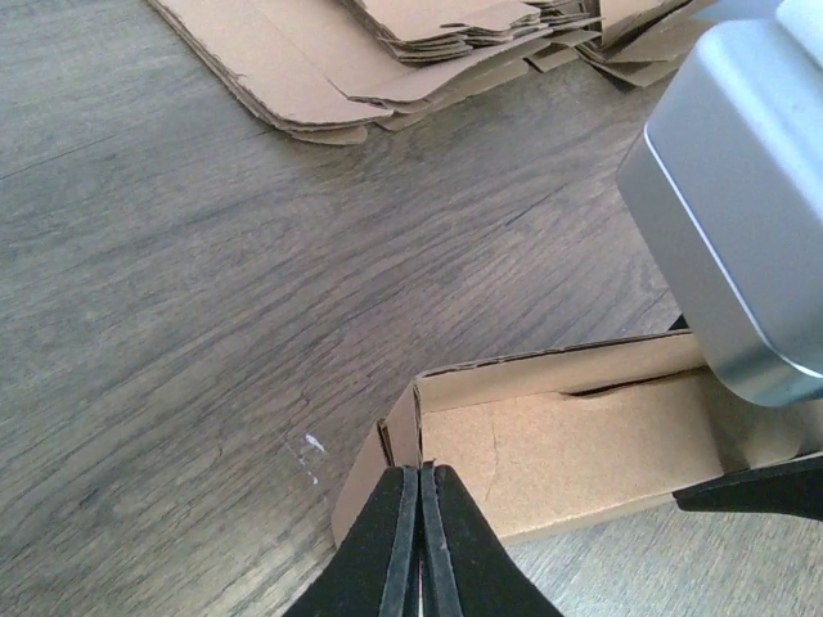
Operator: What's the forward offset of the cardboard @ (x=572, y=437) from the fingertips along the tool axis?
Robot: The cardboard @ (x=572, y=437): 0.025 m.
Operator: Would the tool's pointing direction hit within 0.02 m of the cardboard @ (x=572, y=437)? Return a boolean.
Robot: False
